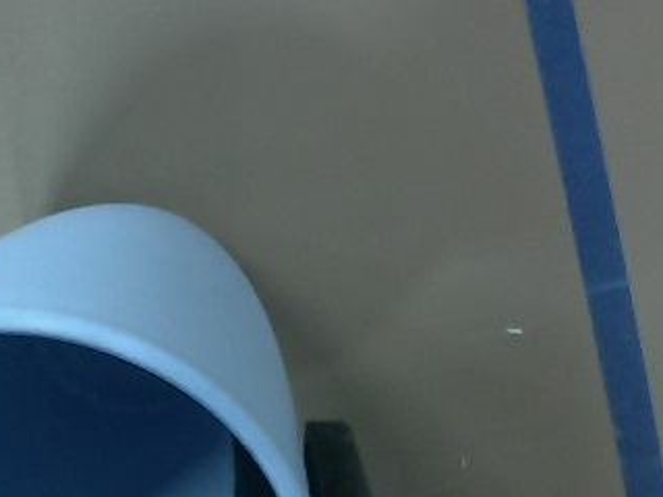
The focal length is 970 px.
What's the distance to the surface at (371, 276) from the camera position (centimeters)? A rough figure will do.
about 23 cm
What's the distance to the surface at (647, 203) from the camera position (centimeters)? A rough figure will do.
about 22 cm
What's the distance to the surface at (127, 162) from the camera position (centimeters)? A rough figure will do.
about 22 cm
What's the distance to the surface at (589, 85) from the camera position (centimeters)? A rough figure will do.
about 22 cm
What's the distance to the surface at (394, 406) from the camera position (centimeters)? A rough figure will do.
about 24 cm
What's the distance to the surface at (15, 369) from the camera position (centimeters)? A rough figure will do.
about 21 cm
